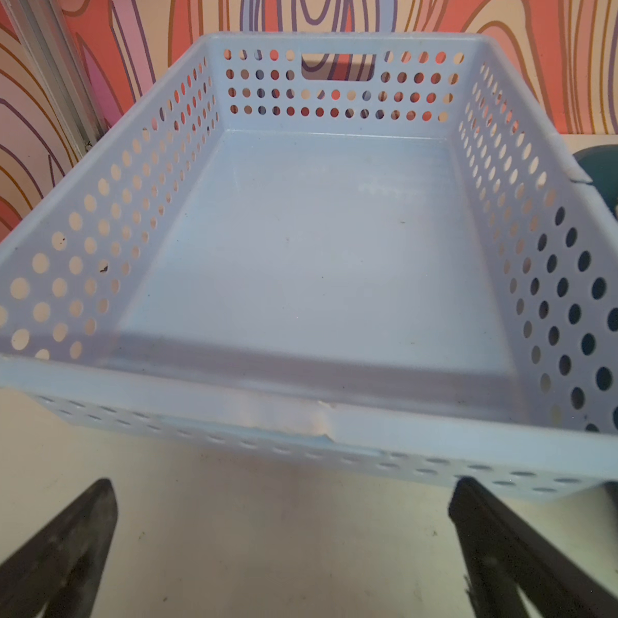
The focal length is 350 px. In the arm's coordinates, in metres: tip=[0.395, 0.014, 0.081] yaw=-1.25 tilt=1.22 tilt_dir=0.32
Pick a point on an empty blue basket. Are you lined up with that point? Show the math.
Empty blue basket: pixel (322, 422)
Going straight down, the gripper lands at: (287, 550)
Error right in the picture ≈ 0.010 m
Error up in the picture ≈ 0.015 m
Picture right, in the arm's axes = (cos(yaw), sin(yaw)) = (cos(-1.25), sin(-1.25)) = (0.315, -0.949)
Picture up, in the arm's axes = (-sin(yaw), cos(yaw)) = (0.949, 0.315)
Move = error right × picture right + error up × picture up = 0.010 × (0.315, -0.949) + 0.015 × (0.949, 0.315) = (0.017, -0.005) m
New position = tip + move = (0.395, 0.014) + (0.017, -0.005) = (0.412, 0.009) m
Length of the move = √(0.017² + (-0.005)²) = 0.018 m
Lined up (within 0.02 m)? 0.018 < 0.02, so yes
